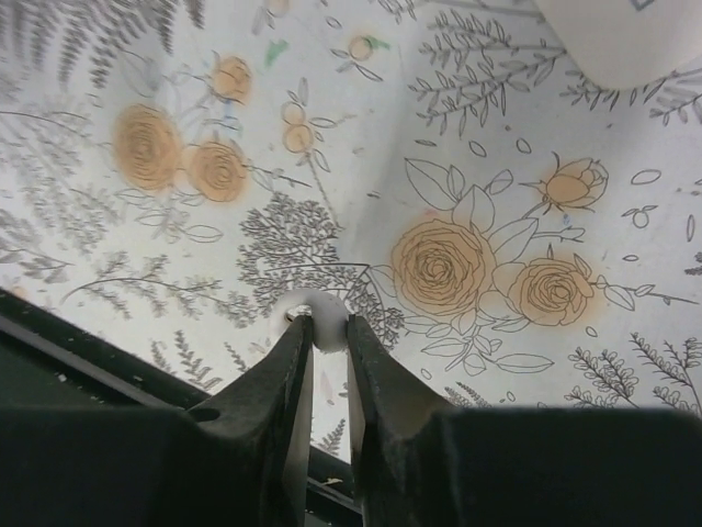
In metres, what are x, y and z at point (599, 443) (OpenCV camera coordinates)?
(0.017, 0.012, 0.033)

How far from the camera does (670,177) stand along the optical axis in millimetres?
156

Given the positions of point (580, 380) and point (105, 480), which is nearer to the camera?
point (105, 480)

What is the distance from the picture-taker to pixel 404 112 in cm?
17.8

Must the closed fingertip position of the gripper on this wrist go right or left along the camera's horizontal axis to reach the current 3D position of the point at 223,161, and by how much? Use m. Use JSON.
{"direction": "left", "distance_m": 0.050}

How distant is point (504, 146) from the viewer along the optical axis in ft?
0.557

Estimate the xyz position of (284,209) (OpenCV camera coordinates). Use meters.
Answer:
(-0.029, -0.023, 0.204)

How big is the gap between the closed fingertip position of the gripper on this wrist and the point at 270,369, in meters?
0.052

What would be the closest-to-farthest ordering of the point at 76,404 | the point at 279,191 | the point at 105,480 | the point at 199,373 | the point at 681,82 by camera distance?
the point at 105,480
the point at 681,82
the point at 279,191
the point at 199,373
the point at 76,404

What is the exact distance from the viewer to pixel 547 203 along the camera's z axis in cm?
17.0

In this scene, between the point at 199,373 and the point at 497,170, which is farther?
the point at 199,373

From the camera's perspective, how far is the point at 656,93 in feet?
0.497

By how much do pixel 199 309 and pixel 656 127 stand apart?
0.201 metres

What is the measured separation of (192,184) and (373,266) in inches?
3.64

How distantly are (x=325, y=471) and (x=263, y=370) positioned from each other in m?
0.163

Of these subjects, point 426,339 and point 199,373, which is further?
point 199,373

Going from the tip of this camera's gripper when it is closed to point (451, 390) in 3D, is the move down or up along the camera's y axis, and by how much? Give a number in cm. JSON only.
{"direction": "down", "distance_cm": 3.3}

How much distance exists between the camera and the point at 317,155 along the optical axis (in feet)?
0.634

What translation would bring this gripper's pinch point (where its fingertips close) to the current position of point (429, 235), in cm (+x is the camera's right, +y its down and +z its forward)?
(3.7, -3.1, 3.7)

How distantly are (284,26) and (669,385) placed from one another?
7.69 inches

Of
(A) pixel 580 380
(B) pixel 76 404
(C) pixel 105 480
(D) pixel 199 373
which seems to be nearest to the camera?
(C) pixel 105 480

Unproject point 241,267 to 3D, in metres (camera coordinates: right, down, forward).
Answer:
(-0.051, 0.002, 0.219)

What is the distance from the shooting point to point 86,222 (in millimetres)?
244

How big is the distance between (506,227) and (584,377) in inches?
2.52

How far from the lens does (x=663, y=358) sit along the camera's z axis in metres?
0.170

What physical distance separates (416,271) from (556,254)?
52 mm

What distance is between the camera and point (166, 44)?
20.3cm
